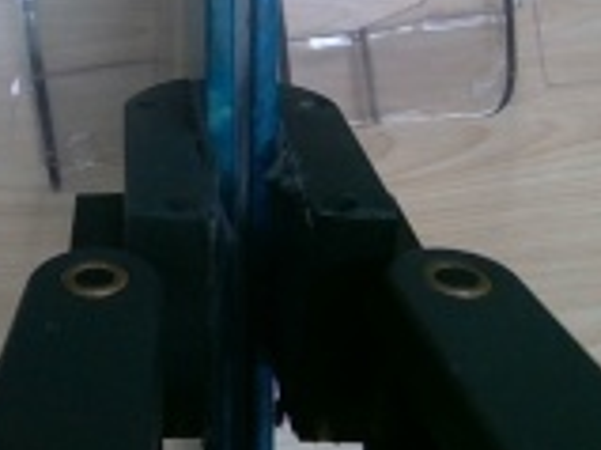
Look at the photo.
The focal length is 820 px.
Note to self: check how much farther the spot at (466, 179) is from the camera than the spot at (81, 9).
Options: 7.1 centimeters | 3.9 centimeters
7.1 centimeters
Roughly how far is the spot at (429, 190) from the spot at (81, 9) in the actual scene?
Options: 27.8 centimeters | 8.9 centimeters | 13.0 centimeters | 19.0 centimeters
19.0 centimeters
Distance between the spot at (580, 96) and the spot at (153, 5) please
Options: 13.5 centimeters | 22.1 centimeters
22.1 centimeters
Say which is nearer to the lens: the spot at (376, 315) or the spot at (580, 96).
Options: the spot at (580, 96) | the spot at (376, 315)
the spot at (376, 315)
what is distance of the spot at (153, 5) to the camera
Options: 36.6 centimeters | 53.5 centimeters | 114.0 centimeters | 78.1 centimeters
36.6 centimeters
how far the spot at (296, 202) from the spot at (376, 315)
1.4 centimeters.
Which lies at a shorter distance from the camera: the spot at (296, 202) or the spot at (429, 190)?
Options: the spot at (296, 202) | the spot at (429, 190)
the spot at (296, 202)
